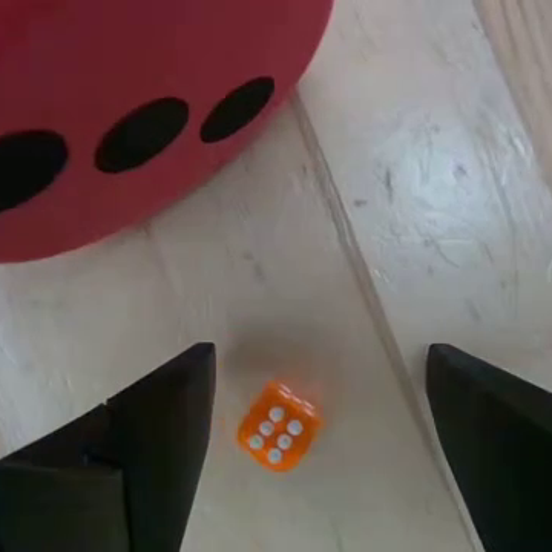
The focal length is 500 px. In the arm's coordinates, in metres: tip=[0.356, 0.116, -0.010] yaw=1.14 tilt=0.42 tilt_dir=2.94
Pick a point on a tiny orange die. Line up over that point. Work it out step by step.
Tiny orange die: at (278, 425)
Going straight down, the gripper lands at: (323, 360)
Offset right in the picture ≈ -0.010 m
Offset up in the picture ≈ -0.014 m
Picture right, in the arm's axes = (cos(yaw), sin(yaw)) = (cos(1.14), sin(1.14)) = (0.418, 0.909)
Picture up, in the arm's axes = (-sin(yaw), cos(yaw)) = (-0.909, 0.418)
Move = offset right × picture right + offset up × picture up = -0.010 × (0.418, 0.909) + (-0.014) × (-0.909, 0.418) = (0.009, -0.015) m
New position = tip + move = (0.356, 0.116) + (0.009, -0.015) = (0.365, 0.101) m
Distance to move = √(0.009² + (-0.015)²) = 0.017 m
Lined up before the move (within 0.02 m)? 0.017 < 0.02, so yes
